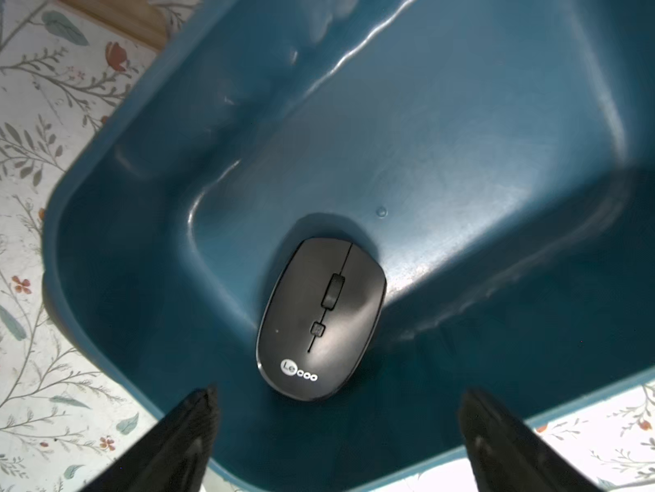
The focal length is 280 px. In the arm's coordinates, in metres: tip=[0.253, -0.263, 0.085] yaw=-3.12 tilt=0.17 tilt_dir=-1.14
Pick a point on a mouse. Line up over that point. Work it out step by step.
Mouse: pixel (320, 319)
Spot straight below the gripper: (340, 325)
Gap right in the image ≈ -0.009 m
Gap up in the image ≈ 0.003 m
Image right, in the arm's axes = (cos(yaw), sin(yaw)) = (cos(-3.12), sin(-3.12)) = (-1.000, -0.022)
Image up, in the arm's axes = (-sin(yaw), cos(yaw)) = (0.022, -1.000)
Move = gap right · image right + gap up · image up = -0.009 · (-1.000, -0.022) + 0.003 · (0.022, -1.000) = (0.009, -0.003) m
Goal = tip + move = (0.253, -0.263) + (0.009, -0.003) = (0.262, -0.266) m
Distance to move = √(0.009² + (-0.003)²) = 0.009 m
Lined up before the move (within 0.02 m)? 0.009 < 0.02, so yes
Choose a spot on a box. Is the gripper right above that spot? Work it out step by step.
Box: pixel (495, 128)
Spot straight below the gripper: (340, 325)
Gap right in the image ≈ 0.071 m
Gap up in the image ≈ 0.086 m
Image right, in the arm's axes = (cos(yaw), sin(yaw)) = (cos(-3.12), sin(-3.12)) = (-1.000, -0.022)
Image up, in the arm's axes = (-sin(yaw), cos(yaw)) = (0.022, -1.000)
Move = gap right · image right + gap up · image up = 0.071 · (-1.000, -0.022) + 0.086 · (0.022, -1.000) = (-0.069, -0.088) m
Goal = tip + move = (0.253, -0.263) + (-0.069, -0.088) = (0.184, -0.351) m
Distance to move = √((-0.069)² + (-0.088)²) = 0.112 m
Lined up (within 0.02 m)? 0.112 ≥ 0.02, so no
